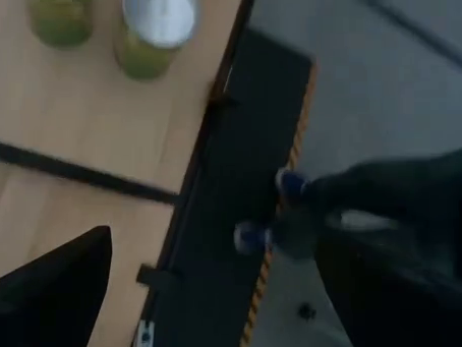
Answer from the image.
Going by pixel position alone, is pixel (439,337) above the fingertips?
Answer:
no
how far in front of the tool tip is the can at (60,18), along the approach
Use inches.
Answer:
9.0
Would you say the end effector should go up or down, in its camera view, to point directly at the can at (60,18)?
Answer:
up
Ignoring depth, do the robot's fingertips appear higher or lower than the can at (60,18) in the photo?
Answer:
lower
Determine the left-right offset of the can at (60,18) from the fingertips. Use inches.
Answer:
4.9 to the left
